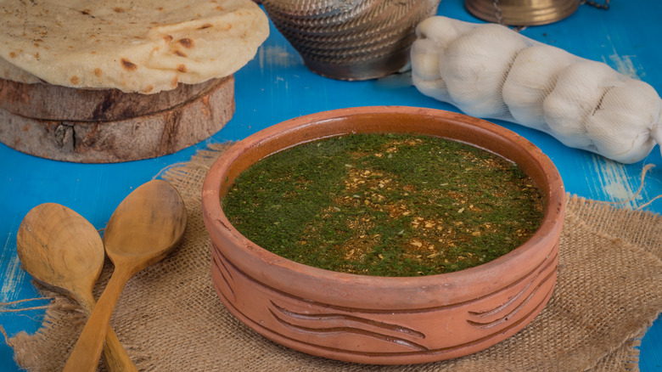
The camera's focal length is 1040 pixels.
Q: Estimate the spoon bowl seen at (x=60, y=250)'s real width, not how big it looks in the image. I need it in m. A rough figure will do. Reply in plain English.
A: Approximately 0.04m.
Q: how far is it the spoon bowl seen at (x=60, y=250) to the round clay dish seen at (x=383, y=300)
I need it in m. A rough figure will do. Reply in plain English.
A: That's roughly 0.21m.
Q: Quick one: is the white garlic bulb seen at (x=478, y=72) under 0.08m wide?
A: Yes
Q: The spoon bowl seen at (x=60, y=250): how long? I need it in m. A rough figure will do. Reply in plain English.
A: Looks like 0.06m.
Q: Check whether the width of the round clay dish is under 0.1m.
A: No
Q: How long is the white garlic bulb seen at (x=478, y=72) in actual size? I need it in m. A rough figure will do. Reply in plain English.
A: Maybe 0.07m.
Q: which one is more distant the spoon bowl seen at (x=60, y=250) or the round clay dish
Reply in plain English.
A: The spoon bowl is further.
